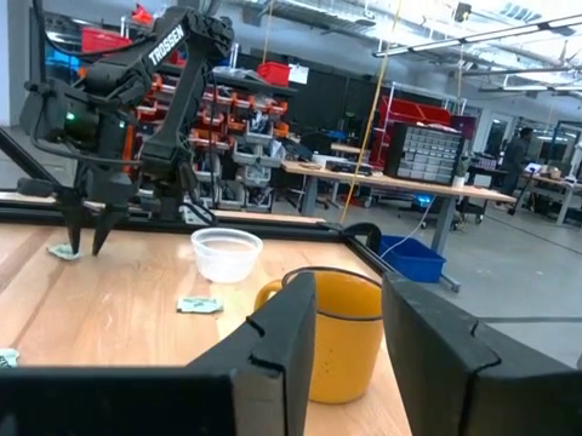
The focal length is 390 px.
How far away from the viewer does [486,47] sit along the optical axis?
5.35m

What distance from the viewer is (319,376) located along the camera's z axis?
34.1 centimetres

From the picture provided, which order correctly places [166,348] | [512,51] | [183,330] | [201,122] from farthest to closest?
[512,51], [201,122], [183,330], [166,348]

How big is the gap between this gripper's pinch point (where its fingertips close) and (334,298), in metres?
0.33

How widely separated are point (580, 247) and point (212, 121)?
5.04 m

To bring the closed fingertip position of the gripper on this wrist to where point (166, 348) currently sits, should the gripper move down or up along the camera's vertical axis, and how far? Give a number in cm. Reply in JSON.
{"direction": "down", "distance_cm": 11.2}

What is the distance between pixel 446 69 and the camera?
5.57m

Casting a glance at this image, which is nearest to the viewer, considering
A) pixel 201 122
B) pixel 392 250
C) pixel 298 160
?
pixel 201 122

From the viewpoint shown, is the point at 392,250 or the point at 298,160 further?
the point at 392,250

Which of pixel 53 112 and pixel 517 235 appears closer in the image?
pixel 53 112

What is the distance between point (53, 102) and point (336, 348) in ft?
1.42

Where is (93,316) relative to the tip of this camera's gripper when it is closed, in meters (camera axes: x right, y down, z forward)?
(-0.228, 0.088, 0.322)

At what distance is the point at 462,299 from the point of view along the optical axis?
2796 mm

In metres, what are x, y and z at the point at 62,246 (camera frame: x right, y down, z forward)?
(-0.336, 0.042, 0.589)

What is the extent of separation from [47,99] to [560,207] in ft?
22.30

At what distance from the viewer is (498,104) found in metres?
5.66

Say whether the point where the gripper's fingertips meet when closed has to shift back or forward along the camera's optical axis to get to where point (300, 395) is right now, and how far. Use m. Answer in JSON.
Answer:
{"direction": "back", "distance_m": 0.034}

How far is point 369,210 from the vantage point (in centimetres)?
478.1

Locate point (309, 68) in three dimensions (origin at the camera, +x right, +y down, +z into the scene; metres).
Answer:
(0.238, -1.861, 4.863)

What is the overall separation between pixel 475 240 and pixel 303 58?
319.5cm

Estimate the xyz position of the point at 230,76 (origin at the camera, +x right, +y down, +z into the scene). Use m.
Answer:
(-0.338, -0.800, 2.237)

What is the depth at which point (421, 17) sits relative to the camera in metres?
4.96

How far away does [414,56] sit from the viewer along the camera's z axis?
18.044 ft

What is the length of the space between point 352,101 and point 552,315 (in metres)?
3.23

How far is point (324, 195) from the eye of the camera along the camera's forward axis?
188.24 inches

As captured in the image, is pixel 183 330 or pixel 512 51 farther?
pixel 512 51

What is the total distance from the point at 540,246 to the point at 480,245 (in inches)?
39.55
